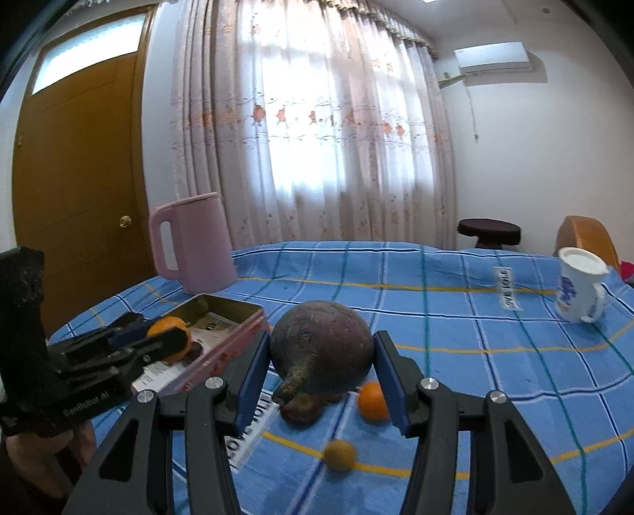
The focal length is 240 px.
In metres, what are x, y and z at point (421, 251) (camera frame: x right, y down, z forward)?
(0.189, -0.039, 0.423)

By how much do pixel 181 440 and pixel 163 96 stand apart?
1.305 meters

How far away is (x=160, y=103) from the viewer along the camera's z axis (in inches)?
29.55

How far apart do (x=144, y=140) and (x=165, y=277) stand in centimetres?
89.4

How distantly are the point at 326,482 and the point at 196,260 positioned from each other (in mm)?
474

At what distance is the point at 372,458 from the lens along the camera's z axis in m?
0.144

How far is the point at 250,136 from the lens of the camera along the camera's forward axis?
1.043 metres

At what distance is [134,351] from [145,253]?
1125mm

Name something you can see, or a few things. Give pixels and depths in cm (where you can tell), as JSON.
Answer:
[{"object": "white mug", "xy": [581, 289]}, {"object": "dark purple round fruit", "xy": [322, 357], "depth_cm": 9.3}]

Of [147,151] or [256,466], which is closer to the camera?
[256,466]

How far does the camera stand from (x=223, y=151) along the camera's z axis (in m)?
0.977

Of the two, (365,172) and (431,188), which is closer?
(365,172)

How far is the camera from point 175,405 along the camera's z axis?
0.211 ft

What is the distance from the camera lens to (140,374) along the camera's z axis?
11.1 cm

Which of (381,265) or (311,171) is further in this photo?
(311,171)

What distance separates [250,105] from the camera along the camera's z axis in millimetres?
988

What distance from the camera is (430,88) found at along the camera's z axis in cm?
167.8

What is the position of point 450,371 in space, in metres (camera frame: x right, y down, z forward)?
(0.139, 0.105, 0.216)
